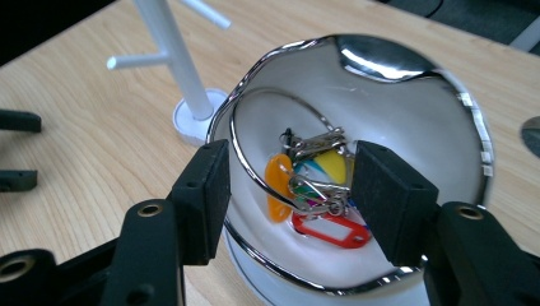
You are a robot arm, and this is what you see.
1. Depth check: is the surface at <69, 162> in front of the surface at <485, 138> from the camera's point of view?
No
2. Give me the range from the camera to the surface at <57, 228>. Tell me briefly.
Looks like 0.234 meters.
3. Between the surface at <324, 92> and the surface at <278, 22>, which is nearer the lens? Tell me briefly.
Should be the surface at <324, 92>.
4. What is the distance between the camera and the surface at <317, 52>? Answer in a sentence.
It's 0.147 meters away.
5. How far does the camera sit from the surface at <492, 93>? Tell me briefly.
Depth: 0.241 meters.
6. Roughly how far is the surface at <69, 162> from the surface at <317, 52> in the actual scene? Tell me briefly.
Somewhere around 0.262 meters.
